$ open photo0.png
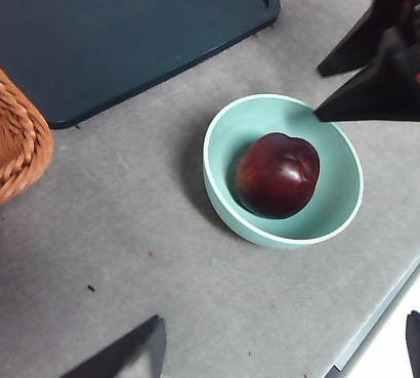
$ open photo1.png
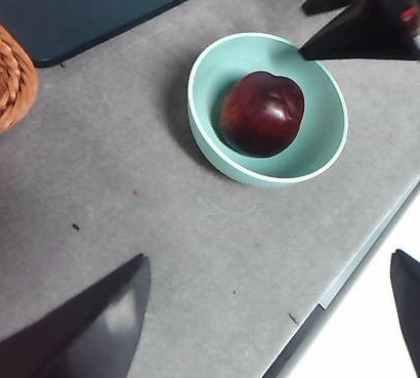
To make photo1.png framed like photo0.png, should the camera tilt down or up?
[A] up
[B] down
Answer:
A
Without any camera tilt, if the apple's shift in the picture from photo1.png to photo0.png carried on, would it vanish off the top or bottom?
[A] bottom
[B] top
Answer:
A
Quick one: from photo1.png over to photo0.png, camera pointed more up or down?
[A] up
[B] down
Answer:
A
